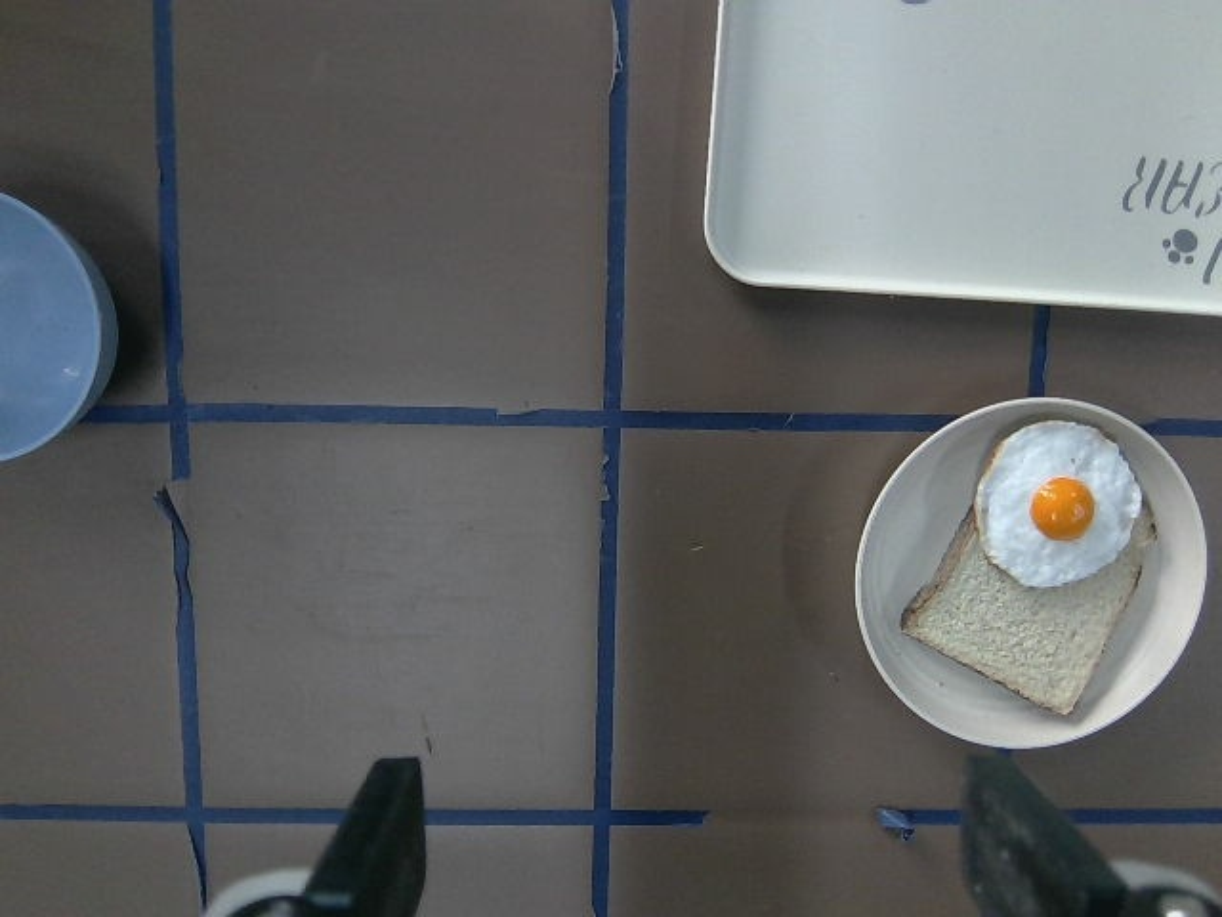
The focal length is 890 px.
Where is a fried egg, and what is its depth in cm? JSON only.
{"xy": [1058, 495], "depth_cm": 47.6}
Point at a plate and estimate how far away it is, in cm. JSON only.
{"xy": [919, 511], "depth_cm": 50.1}
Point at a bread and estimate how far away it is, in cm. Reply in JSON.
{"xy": [1037, 640], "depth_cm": 49.9}
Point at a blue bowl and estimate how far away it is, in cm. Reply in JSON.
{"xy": [58, 310], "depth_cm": 47.2}
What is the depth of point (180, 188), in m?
0.472
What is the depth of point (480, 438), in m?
0.494
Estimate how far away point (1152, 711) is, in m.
0.529
